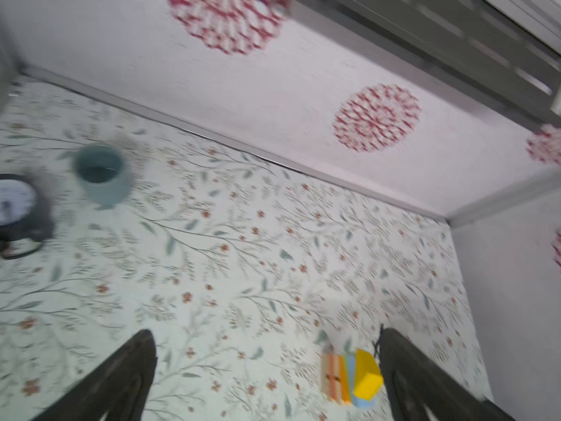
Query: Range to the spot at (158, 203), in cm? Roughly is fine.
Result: It's about 44 cm away.
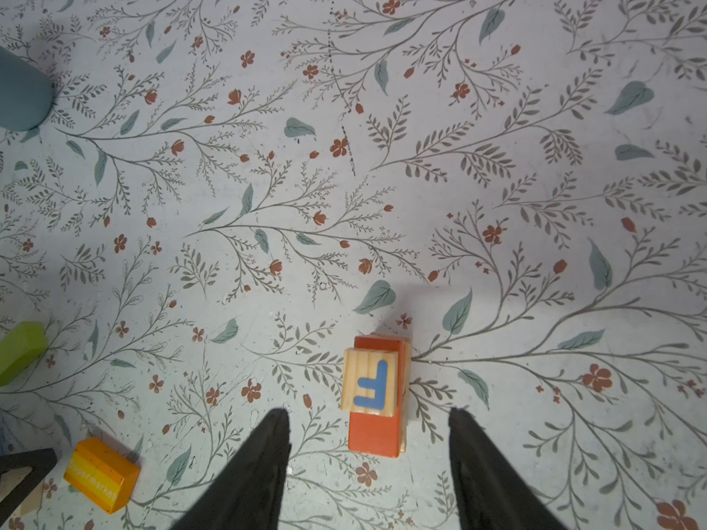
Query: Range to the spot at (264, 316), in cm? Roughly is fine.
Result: It's about 25 cm away.
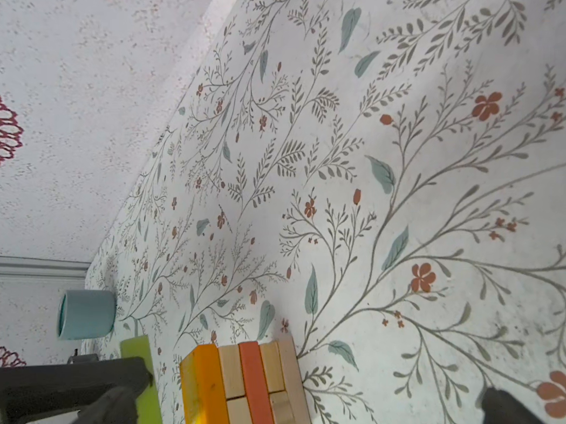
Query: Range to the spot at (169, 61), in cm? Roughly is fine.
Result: It's about 55 cm away.
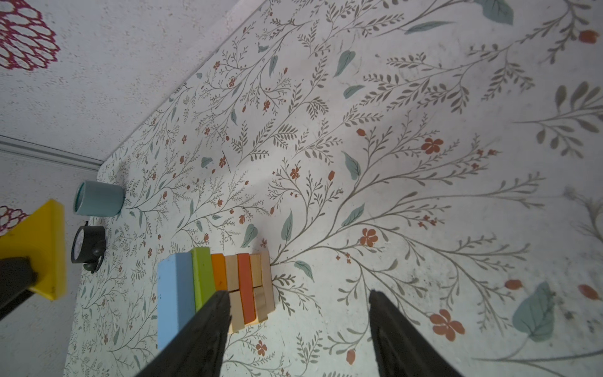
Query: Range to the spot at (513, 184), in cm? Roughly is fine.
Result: It's about 15 cm away.
